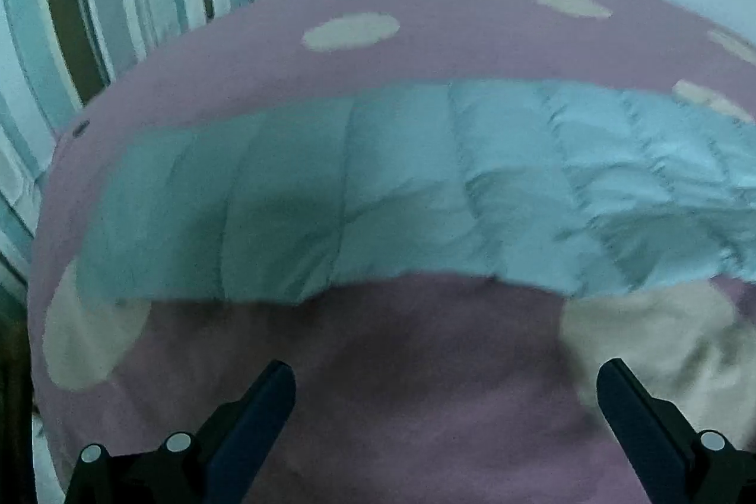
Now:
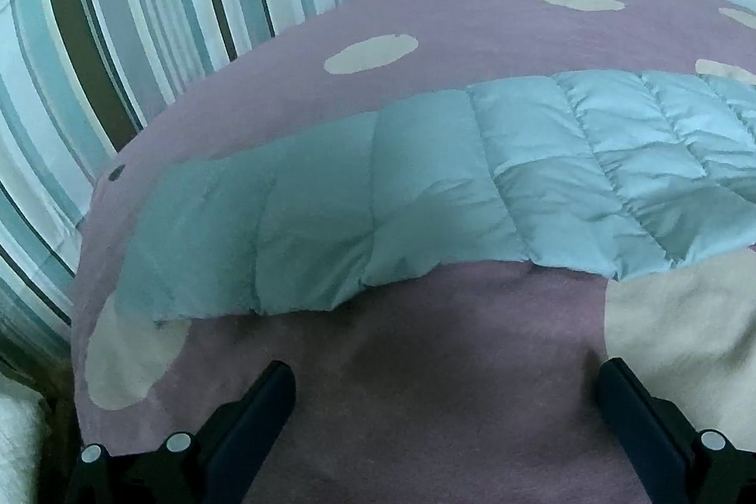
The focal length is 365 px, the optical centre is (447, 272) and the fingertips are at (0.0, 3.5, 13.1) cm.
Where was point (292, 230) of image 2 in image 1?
[261, 216]
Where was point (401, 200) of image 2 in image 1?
[372, 196]
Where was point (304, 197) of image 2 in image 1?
[274, 183]
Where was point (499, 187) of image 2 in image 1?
[471, 193]
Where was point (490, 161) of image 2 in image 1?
[464, 165]
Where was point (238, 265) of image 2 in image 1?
[203, 247]
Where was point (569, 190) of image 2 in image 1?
[538, 203]
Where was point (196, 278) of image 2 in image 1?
[160, 257]
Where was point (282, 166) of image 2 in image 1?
[254, 145]
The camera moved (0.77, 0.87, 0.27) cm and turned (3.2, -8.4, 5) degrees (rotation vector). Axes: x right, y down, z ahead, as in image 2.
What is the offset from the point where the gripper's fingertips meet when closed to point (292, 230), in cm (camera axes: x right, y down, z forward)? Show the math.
Match in image 1: (261, 216)
Lens distortion: too large to triangulate
Estimated depth ≈ 14.3 cm
Right of the camera ≈ -6.5 cm
Down from the camera ≈ -1.8 cm
From the fingertips = (right, down, depth) − fingertips = (-6.5, -1.8, 14.3) − (0.0, 3.5, 13.1) = (-6.5, -5.3, 1.2) cm
Between the fingers? no
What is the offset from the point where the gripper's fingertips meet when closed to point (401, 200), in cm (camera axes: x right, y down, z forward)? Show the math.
Match in image 1: (372, 196)
Lens distortion: small
With the camera's turn undone = (372, 196) rotated by (-3.2, 8.4, -5) degrees = (422, 223)
Parallax in y = 223 − 200 = 23 px
Pixels from centre = 223 − 272 = -49 px
Depth = (focal length × move down − pixels from centre × move ahead) ÷ parallax = (365 × 0.87 − (-49) × 0.27) ÷ 23 = (317.55 − (-13.23)) ÷ 23 = 330.78 ÷ 23 = 14.4 cm
Right of the camera = (x − centre x) × depth ÷ focal length = (401 − 447) × 14.4 ÷ 365 = -1.8 cm
Down from the camera = (y − centre y) × depth ÷ focal length = (200 − 272) × 14.4 ÷ 365 = -2.8 cm
From the fingertips = (right, down, depth) − fingertips = (-1.8, -2.8, 14.4) − (0.0, 3.5, 13.1) = (-1.8, -6.3, 1.3) cm
Between the fingers? no
